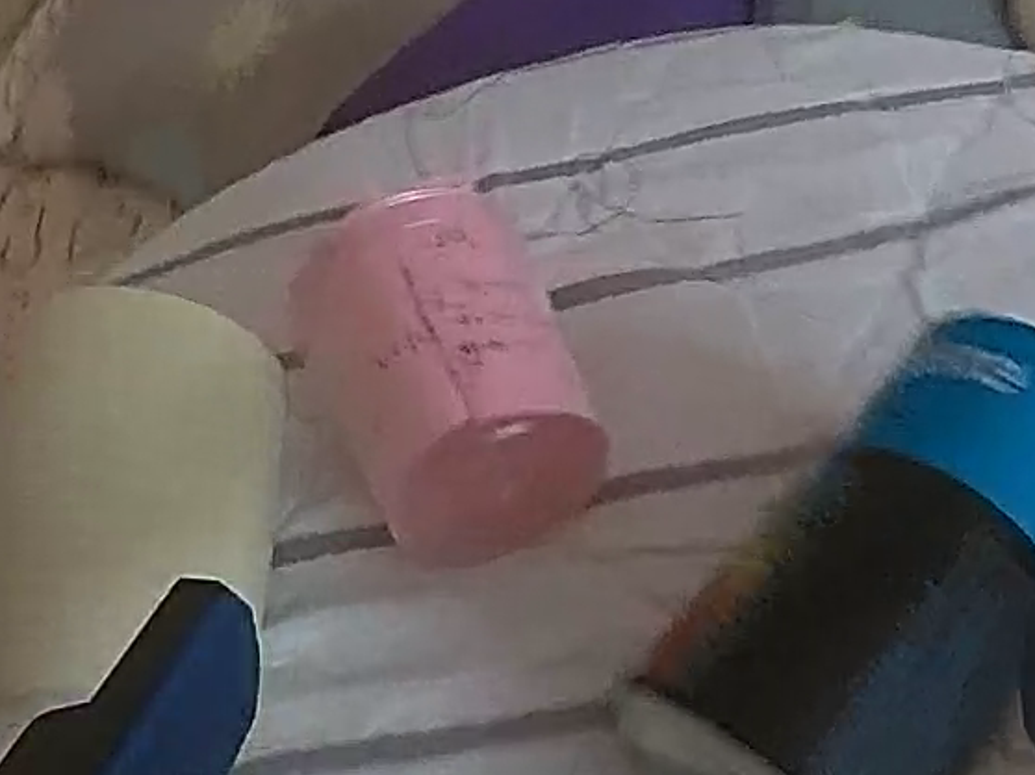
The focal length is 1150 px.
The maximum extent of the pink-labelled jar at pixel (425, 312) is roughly 8.8 centimeters.
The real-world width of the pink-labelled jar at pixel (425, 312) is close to 5.7 centimeters.
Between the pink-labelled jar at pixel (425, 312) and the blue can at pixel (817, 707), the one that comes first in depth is the blue can.
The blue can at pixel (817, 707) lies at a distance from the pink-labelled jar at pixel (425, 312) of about 12.3 centimeters.
